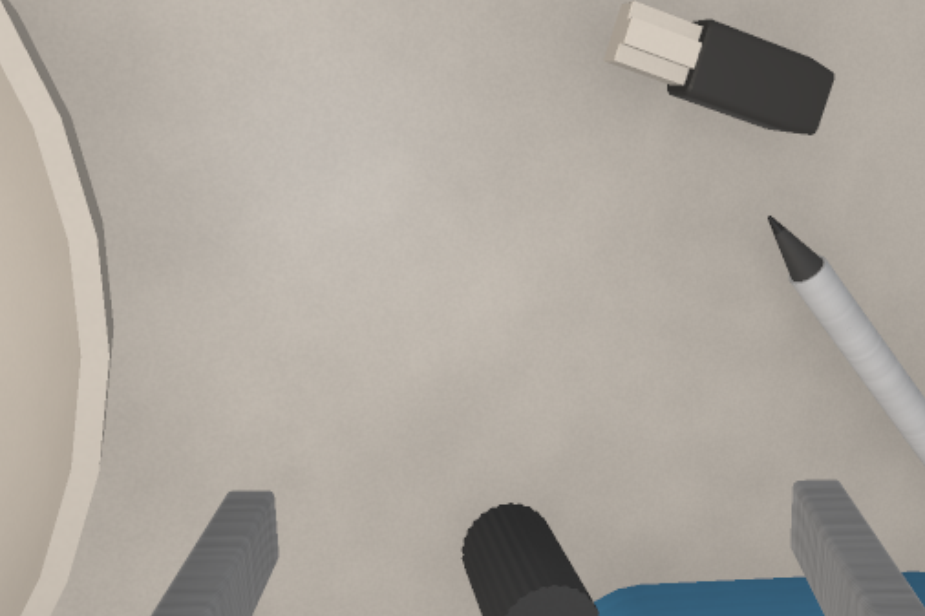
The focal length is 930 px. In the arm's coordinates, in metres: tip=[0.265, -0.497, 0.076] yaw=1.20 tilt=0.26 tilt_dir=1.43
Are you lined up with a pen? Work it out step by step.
Pen: pixel (896, 393)
Spot straight below the gripper: (504, 465)
Gap right in the image ≈ 0.084 m
Gap up in the image ≈ 0.009 m
Image right, in the arm's axes = (cos(yaw), sin(yaw)) = (cos(1.20), sin(1.20)) = (0.362, 0.932)
Image up, in the arm's axes = (-sin(yaw), cos(yaw)) = (-0.932, 0.362)
Move = gap right × image right + gap up × image up = 0.084 × (0.362, 0.932) + 0.009 × (-0.932, 0.362) = (0.022, 0.082) m
New position = tip + move = (0.265, -0.497) + (0.022, 0.082) = (0.287, -0.415) m
Distance to move = √(0.022² + 0.082²) = 0.085 m
Lined up (within 0.02 m)? 0.085 ≥ 0.02, so no
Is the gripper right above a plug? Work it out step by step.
Plug: pixel (722, 68)
Spot straight below the gripper: (504, 465)
Gap right in the image ≈ 0.041 m
Gap up in the image ≈ 0.078 m
Image right, in the arm's axes = (cos(yaw), sin(yaw)) = (cos(1.20), sin(1.20)) = (0.362, 0.932)
Image up, in the arm's axes = (-sin(yaw), cos(yaw)) = (-0.932, 0.362)
Move = gap right × image right + gap up × image up = 0.041 × (0.362, 0.932) + 0.078 × (-0.932, 0.362) = (-0.058, 0.066) m
New position = tip + move = (0.265, -0.497) + (-0.058, 0.066) = (0.207, -0.431) m
Distance to move = √((-0.058)² + 0.066²) = 0.088 m
Lined up (within 0.02 m)? 0.088 ≥ 0.02, so no
